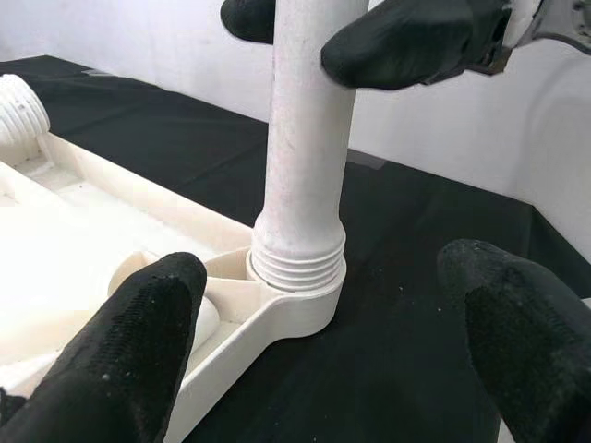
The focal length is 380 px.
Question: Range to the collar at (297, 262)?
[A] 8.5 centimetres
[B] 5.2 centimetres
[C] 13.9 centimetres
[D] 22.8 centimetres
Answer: D

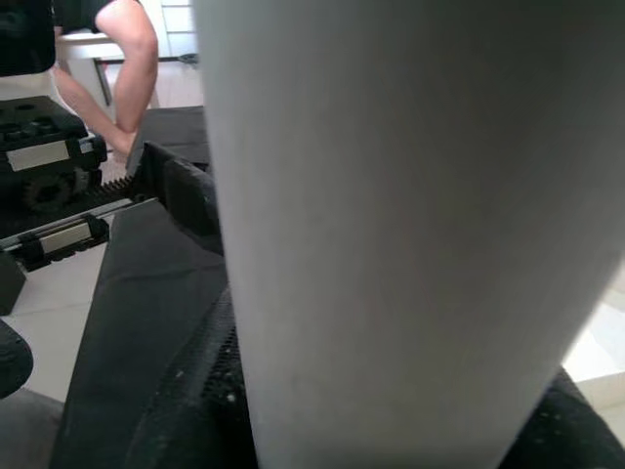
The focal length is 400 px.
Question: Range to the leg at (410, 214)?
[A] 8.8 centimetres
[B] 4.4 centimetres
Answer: B

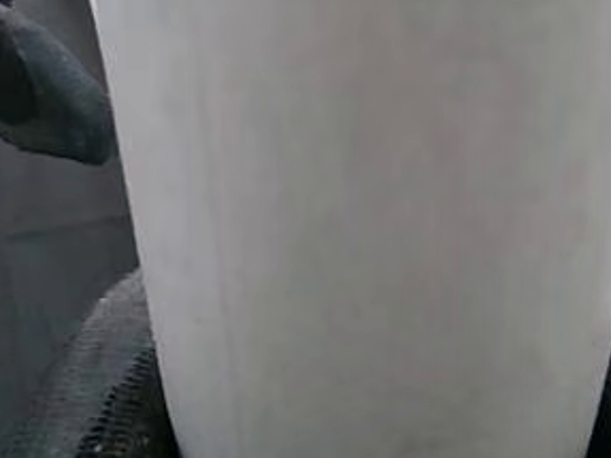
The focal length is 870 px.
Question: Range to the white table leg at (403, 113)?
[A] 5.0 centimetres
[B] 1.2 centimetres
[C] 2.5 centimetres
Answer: A

